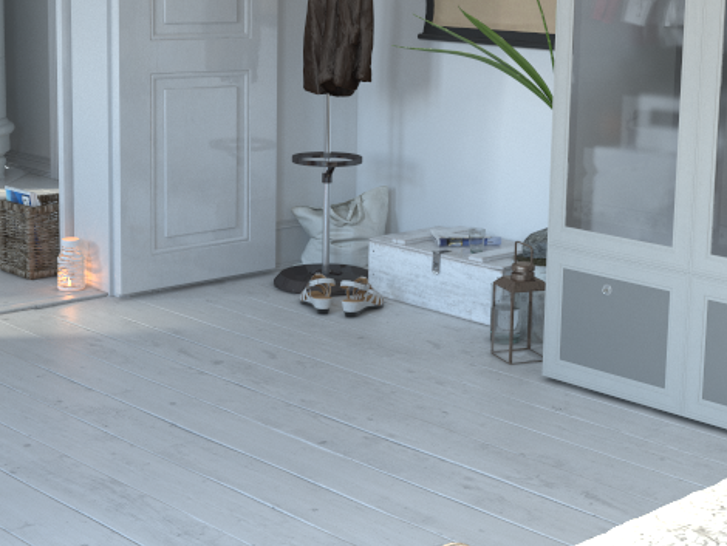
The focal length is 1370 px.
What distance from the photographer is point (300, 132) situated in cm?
527

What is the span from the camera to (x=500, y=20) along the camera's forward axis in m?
4.78

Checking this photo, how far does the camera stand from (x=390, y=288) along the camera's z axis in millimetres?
4819

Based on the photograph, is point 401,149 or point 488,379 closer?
point 488,379

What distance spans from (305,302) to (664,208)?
213 centimetres

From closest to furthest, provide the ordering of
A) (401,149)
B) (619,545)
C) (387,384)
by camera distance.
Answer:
1. (619,545)
2. (387,384)
3. (401,149)

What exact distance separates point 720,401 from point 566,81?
95cm

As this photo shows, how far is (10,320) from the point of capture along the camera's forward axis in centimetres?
450

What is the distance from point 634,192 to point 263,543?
3477 millimetres

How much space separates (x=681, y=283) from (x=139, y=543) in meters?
1.52

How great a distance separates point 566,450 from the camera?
3.34 meters

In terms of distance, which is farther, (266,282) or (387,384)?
(266,282)

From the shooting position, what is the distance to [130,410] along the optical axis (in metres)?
3.64

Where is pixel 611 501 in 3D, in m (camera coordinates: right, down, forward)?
(0.55, 0.50, 3.03)

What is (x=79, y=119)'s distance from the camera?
4.83 metres

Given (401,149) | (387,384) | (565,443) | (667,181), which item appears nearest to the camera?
(565,443)

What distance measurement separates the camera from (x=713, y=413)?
3.49 metres

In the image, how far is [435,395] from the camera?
3769 millimetres

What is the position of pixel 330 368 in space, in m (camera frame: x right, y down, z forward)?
(-0.09, 0.27, 4.01)

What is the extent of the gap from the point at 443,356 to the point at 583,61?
8.19ft

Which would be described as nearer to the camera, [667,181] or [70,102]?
[70,102]

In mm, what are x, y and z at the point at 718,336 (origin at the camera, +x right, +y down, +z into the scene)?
(902, 162, 3446)

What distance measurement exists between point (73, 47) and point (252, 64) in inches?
24.5
